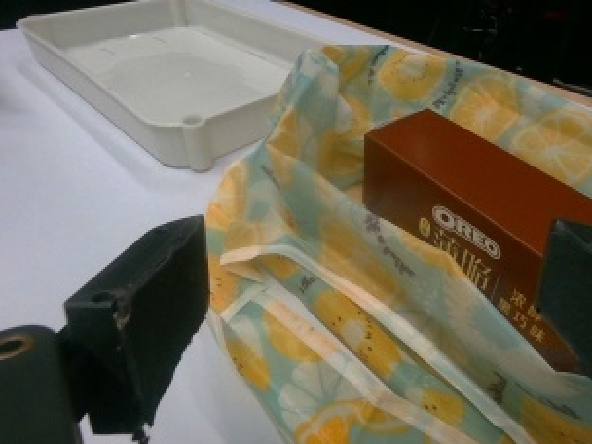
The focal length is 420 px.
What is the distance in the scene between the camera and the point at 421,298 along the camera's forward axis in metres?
0.150

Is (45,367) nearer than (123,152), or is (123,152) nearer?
(45,367)

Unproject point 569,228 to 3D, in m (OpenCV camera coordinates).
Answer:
(0.055, 0.001, 0.080)

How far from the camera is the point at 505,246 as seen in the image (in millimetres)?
175

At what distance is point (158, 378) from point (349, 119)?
0.838 ft

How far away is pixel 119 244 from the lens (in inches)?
9.95

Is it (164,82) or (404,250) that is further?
(164,82)

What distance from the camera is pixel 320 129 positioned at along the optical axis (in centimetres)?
22.6

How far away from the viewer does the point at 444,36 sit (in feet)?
5.299

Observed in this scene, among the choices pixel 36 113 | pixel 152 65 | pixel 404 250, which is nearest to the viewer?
pixel 404 250

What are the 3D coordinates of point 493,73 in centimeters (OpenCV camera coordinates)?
(12.5, -9.4, 25.7)

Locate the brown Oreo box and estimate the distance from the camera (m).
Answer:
(462, 209), 0.190 m

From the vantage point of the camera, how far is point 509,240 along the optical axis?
0.566 feet

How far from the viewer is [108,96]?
32.7 centimetres

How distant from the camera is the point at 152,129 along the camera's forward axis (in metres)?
0.291

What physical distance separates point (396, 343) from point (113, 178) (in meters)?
0.229

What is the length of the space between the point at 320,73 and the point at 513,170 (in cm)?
11.3

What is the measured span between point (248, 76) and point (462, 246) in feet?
1.029
